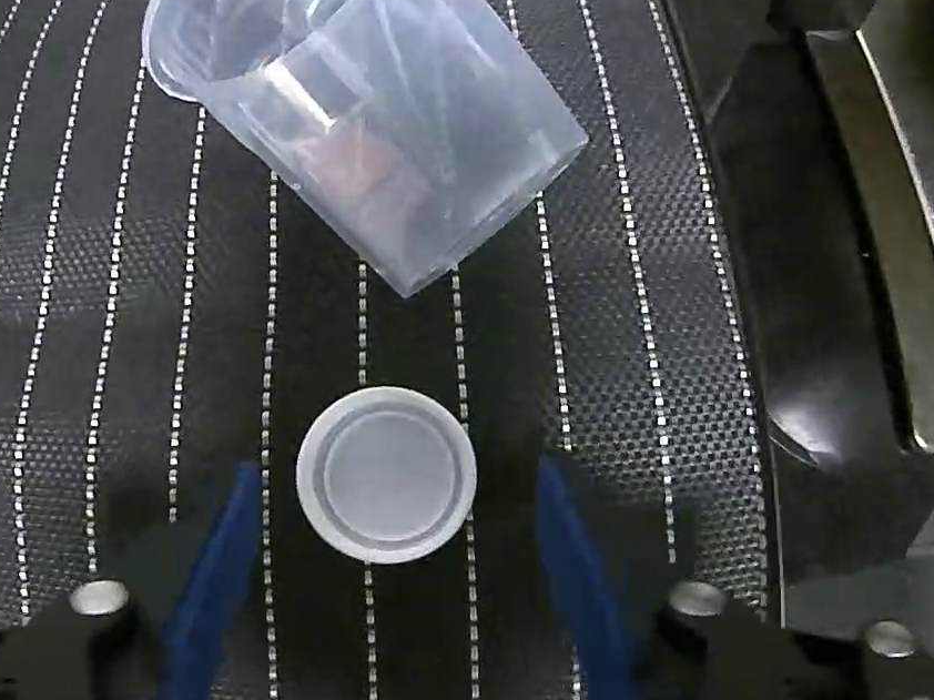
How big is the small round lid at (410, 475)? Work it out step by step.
Actual size: about 3.3 cm
Edge pixels: (296, 475), (475, 475)
Apparent size = 475 - 296 = 179 px
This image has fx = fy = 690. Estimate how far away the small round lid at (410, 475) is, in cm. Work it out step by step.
Distance = focal length * actual size / apparent size = 690 * 3.3 / 179 = 12.7 cm
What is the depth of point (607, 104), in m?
0.157
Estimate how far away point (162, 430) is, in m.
0.141
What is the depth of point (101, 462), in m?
0.140
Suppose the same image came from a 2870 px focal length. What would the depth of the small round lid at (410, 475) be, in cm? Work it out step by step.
Distance = focal length * actual size / apparent size = 2870 * 3.3 / 179 = 52.9 cm
